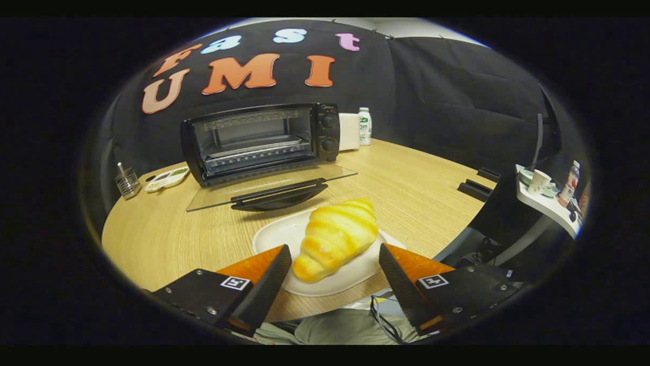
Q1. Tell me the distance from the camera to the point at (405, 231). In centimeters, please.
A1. 21.4 centimeters.

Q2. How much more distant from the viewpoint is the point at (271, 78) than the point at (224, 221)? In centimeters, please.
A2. 51.6 centimeters.

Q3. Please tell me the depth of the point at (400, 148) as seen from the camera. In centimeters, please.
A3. 70.9 centimeters.

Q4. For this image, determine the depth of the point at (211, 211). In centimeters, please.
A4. 26.9 centimeters.

